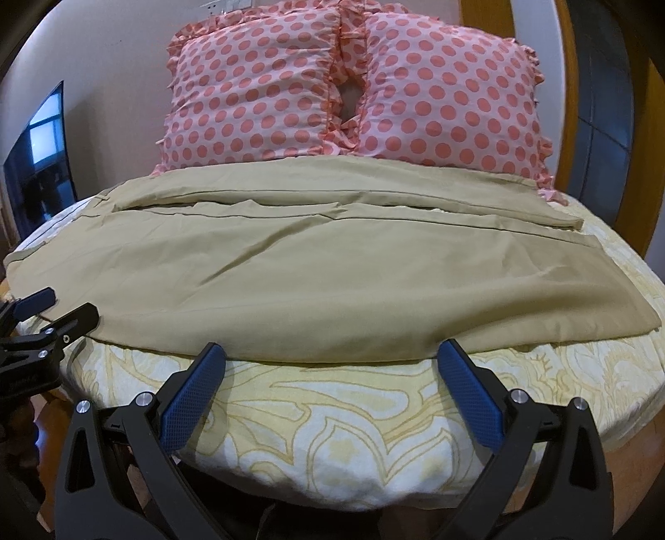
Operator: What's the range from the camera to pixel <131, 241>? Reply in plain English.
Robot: 0.206 m, roughly.
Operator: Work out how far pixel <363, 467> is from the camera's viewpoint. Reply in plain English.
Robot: It's 0.074 m away.
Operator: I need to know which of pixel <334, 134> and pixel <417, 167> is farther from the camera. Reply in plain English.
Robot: pixel <334, 134>
